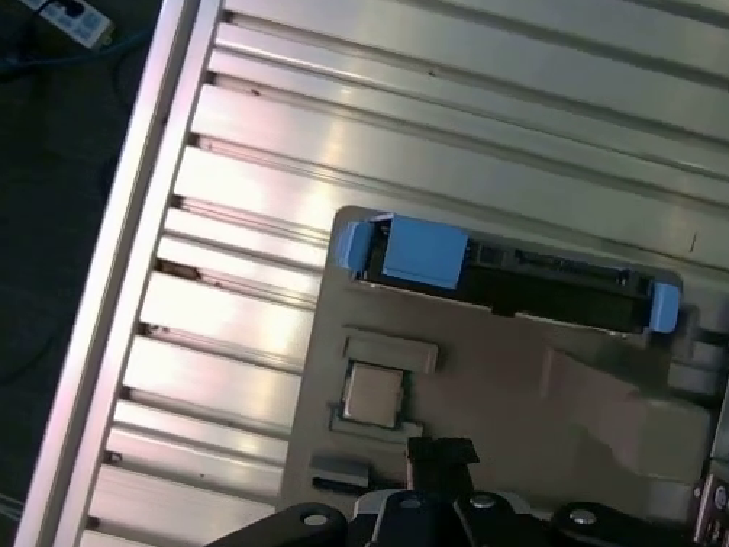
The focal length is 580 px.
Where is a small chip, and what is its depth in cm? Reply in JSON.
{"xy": [371, 395], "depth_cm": 33.3}
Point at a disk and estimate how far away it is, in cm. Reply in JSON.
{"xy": [548, 286], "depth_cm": 20.0}
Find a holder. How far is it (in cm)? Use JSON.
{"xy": [519, 395], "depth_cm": 34.5}
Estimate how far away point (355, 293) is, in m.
0.344
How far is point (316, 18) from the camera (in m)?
0.360
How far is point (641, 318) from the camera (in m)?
0.200
